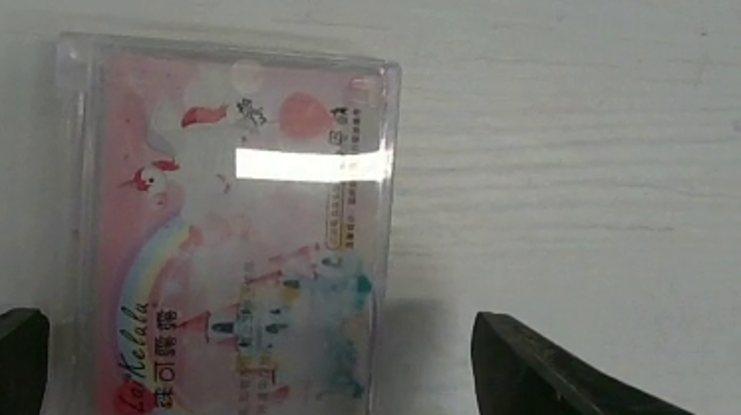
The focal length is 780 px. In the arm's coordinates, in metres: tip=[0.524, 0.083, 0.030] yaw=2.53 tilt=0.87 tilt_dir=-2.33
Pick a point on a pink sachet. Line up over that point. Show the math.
Pink sachet: at (225, 374)
Where the gripper would land: (257, 329)
Error right in the picture ≈ -0.006 m
Error up in the picture ≈ -0.008 m
Picture right, in the arm's axes = (cos(yaw), sin(yaw)) = (cos(2.53), sin(2.53)) = (-0.819, 0.574)
Picture up, in the arm's axes = (-sin(yaw), cos(yaw)) = (-0.574, -0.819)
Move = error right · picture right + error up · picture up = -0.006 · (-0.819, 0.574) + (-0.008) · (-0.574, -0.819) = (0.010, 0.003) m
Goal = tip + move = (0.524, 0.083) + (0.010, 0.003) = (0.534, 0.086) m
Distance to move = √(0.010² + 0.003²) = 0.010 m
Already lined up (within 0.02 m)? 0.010 < 0.02, so yes
